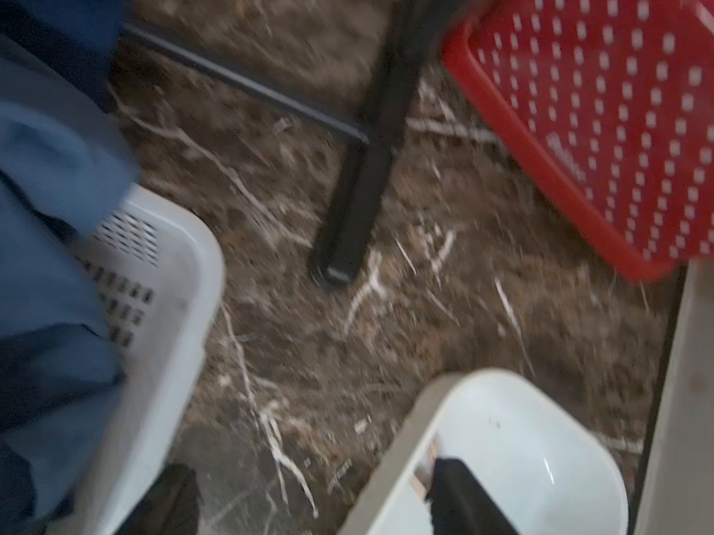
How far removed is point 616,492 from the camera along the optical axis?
1.189 feet

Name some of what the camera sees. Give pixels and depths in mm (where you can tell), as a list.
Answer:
- tan clothespin (424, 466)
- tub (533, 456): 413 mm
- basket (169, 299)

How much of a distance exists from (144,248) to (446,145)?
0.27m

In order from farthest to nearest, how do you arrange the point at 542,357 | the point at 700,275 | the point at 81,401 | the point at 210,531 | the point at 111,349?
1. the point at 700,275
2. the point at 542,357
3. the point at 210,531
4. the point at 111,349
5. the point at 81,401

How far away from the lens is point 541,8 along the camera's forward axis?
0.32 metres

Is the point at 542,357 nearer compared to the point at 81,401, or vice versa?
the point at 81,401

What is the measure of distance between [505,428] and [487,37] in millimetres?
299

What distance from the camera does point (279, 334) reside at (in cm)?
36.3

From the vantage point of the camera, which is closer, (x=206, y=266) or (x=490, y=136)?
(x=206, y=266)

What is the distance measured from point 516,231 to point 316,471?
0.846 ft

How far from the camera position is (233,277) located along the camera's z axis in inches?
14.00

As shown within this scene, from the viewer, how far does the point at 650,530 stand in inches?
19.61

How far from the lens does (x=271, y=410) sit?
0.36 m

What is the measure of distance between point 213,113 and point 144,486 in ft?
0.83

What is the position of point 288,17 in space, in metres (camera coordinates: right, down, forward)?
(-0.060, -0.206, 0.383)

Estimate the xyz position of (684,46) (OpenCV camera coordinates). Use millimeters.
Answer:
(189, -121, 275)

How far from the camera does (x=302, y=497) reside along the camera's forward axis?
361 millimetres

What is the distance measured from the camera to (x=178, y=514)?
8.5cm
